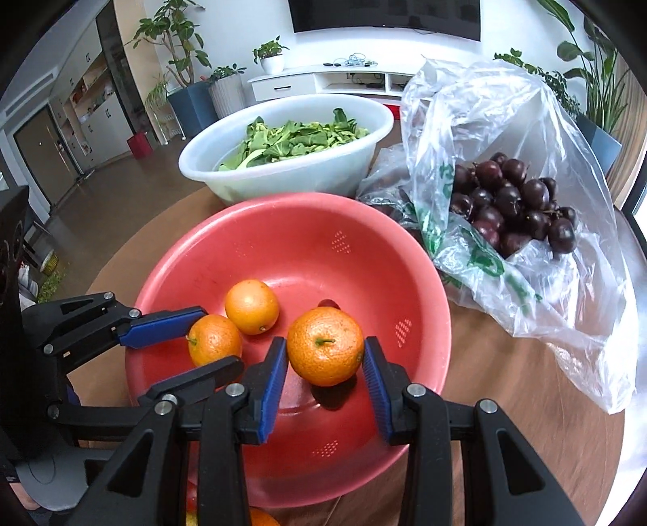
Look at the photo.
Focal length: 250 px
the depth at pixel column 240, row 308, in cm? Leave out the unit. 15.6
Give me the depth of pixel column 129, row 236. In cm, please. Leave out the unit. 113.5
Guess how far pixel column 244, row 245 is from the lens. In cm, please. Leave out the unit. 18.8
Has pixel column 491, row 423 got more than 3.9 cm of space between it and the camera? Yes.
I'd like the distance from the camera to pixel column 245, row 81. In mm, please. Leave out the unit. 1491
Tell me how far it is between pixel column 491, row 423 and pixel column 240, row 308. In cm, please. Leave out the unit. 15.0
